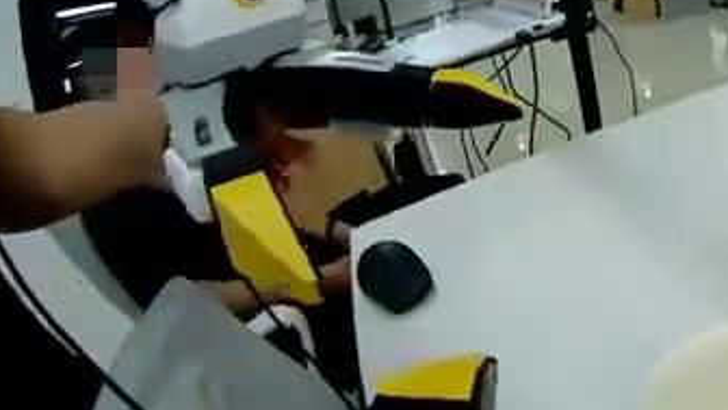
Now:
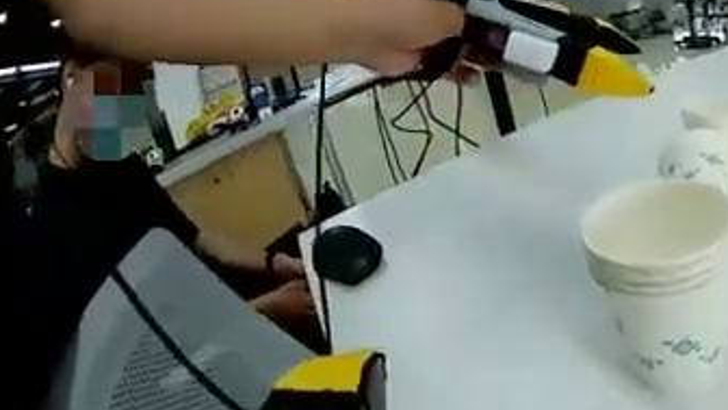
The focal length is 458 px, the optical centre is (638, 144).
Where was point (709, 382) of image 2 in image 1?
out of view
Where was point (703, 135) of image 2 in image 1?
out of view
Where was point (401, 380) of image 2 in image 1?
out of view
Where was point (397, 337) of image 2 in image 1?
hidden
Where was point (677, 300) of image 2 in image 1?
out of view
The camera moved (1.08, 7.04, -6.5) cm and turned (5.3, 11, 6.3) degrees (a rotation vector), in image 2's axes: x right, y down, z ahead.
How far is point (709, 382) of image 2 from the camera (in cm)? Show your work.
Match in image 1: out of view, so can't triangulate
Estimated depth ≈ 22.7 cm
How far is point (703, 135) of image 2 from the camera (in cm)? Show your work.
Match in image 1: out of view, so can't triangulate
Estimated depth ≈ 37.5 cm
